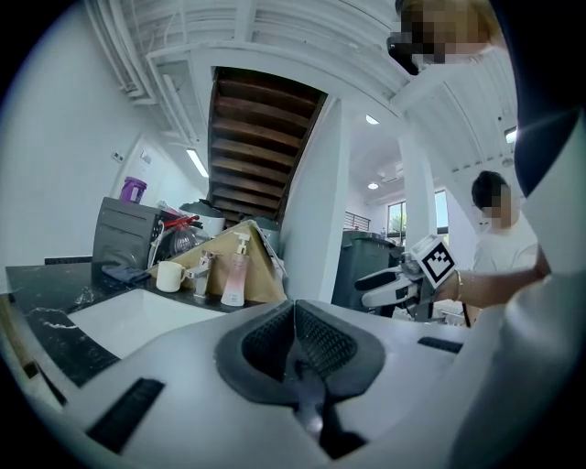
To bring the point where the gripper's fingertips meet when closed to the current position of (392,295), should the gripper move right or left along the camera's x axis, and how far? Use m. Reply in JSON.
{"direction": "right", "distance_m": 0.159}

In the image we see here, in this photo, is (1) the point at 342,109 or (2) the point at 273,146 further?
(2) the point at 273,146

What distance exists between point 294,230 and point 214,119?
1764mm

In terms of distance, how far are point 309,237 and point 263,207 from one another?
1.504 meters

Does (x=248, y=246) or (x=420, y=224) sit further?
(x=420, y=224)

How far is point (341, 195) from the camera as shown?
916mm

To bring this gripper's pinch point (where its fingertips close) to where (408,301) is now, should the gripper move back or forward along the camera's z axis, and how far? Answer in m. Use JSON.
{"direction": "forward", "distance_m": 0.081}

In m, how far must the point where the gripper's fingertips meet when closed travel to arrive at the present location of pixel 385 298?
0.182

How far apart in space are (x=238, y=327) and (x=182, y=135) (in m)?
2.960

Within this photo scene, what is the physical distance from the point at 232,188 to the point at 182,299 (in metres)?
2.161

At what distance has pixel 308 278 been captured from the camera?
1045 millimetres

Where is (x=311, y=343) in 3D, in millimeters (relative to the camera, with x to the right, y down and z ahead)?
(13, 78, 83)

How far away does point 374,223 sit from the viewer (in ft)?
13.686

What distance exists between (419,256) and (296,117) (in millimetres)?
1873

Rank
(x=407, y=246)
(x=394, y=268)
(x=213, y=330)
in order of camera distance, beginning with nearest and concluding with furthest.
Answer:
(x=213, y=330)
(x=394, y=268)
(x=407, y=246)

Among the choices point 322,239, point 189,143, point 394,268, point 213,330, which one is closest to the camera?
point 213,330

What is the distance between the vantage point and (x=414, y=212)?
1.050 metres

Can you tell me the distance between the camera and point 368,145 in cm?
221.0

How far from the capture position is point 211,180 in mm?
1896

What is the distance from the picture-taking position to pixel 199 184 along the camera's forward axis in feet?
10.888

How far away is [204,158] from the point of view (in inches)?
100.91

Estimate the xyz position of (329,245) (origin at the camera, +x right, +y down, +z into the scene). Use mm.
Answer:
(226, 68, 861)

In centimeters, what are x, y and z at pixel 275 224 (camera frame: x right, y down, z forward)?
(-22.6, -11.6, 168.3)

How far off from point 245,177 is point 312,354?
2.306m

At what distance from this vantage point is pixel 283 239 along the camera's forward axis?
2.351 m

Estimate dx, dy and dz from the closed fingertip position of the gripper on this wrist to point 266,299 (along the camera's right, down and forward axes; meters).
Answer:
(-0.118, 0.215, 0.427)
